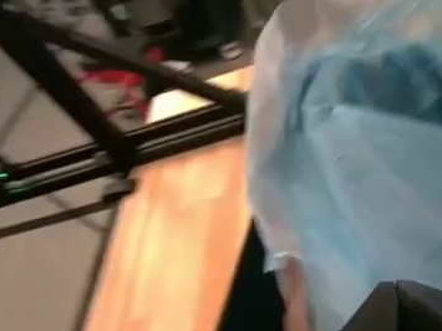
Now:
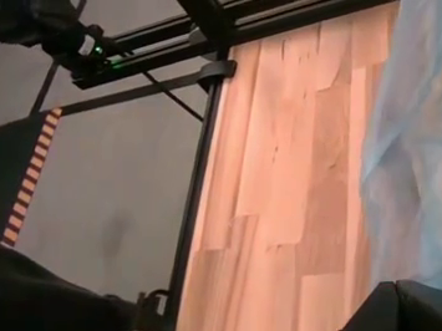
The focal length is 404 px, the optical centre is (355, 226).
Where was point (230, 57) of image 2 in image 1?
[132, 176]
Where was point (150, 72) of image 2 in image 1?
[56, 195]
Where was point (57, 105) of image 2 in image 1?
out of view
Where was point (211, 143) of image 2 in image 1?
[108, 254]
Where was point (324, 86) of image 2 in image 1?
[218, 194]
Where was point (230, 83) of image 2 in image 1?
[131, 198]
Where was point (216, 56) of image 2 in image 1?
[119, 176]
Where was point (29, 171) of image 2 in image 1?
out of view
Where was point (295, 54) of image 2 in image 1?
[193, 169]
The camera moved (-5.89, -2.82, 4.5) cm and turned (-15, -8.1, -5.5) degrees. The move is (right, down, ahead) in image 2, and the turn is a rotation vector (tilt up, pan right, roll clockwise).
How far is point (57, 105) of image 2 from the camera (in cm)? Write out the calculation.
In image 1: out of view, so can't triangulate
Depth ≈ 210.2 cm
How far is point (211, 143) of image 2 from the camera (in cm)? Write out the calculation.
In image 1: (108, 254)
Lens distortion: small
With the camera's turn undone = (108, 254) rotated by (15, 8.1, 5.5) degrees = (180, 129)
Shift in x = 180 − 211 = -31 px
Pixels from centre = 180 − 355 = -175 px
Depth = (focal length × move right − pixels from centre × move ahead) / shift = (404 × (-5.89) − (-175) × 4.5) / (-31) = (-2379.56 − (-787.5)) / (-31) = -1592.06 / (-31) = 51.4 cm
